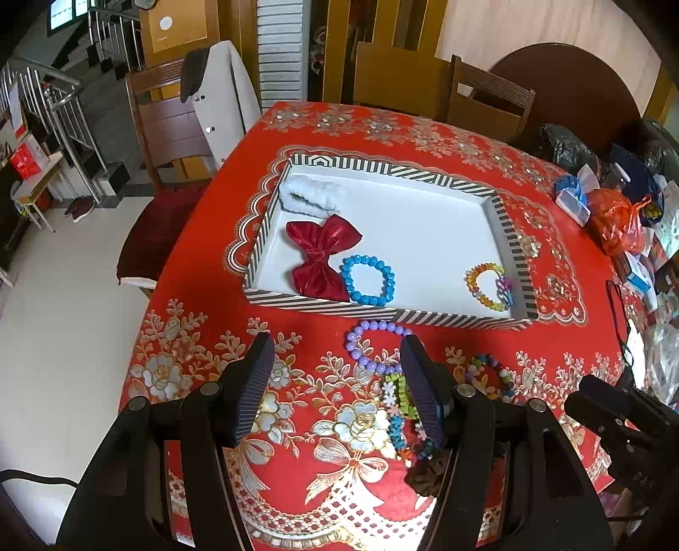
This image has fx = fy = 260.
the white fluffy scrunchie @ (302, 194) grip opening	4.5 cm
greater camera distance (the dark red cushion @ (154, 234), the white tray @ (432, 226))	the dark red cushion
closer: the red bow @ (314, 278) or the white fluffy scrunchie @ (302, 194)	the red bow
